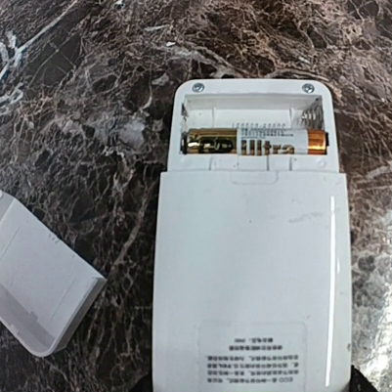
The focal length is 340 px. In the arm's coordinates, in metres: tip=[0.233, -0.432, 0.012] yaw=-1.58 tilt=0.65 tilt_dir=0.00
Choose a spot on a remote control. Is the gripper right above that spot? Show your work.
Remote control: pixel (250, 299)
Going straight down, the gripper lands at: (249, 390)
Error right in the picture ≈ 0.001 m
Error up in the picture ≈ 0.029 m
Picture right, in the arm's axes = (cos(yaw), sin(yaw)) = (cos(-1.58), sin(-1.58)) = (-0.009, -1.000)
Picture up, in the arm's axes = (-sin(yaw), cos(yaw)) = (1.000, -0.009)
Move = error right · picture right + error up · picture up = 0.001 · (-0.009, -1.000) + 0.029 · (1.000, -0.009) = (0.029, -0.001) m
Target = tip + move = (0.233, -0.432) + (0.029, -0.001) = (0.262, -0.433) m
Distance to move = √(0.029² + (-0.001)²) = 0.029 m
Lined up (within 0.02 m)? 0.029 ≥ 0.02, so no
